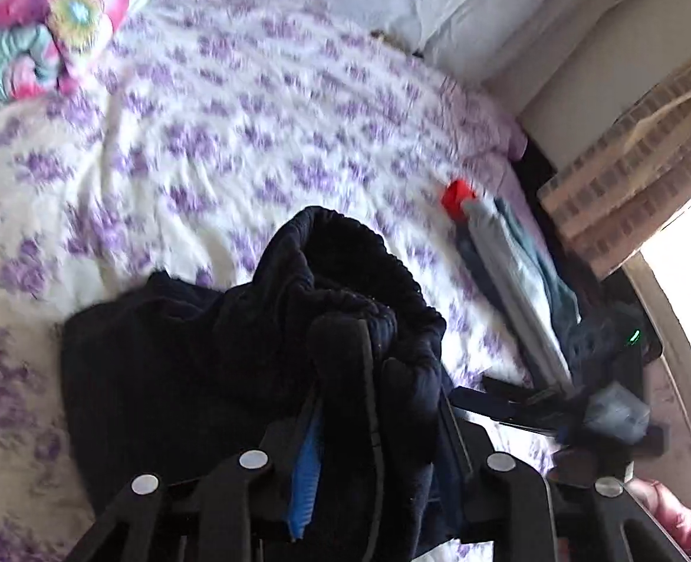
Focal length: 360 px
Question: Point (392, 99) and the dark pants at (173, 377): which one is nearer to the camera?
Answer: The dark pants at (173, 377)

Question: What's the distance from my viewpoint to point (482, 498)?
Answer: 64 millimeters

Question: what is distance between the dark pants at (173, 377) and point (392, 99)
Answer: 676 millimeters

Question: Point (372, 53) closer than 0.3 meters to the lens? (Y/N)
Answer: N

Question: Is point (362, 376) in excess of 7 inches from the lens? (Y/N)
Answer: N

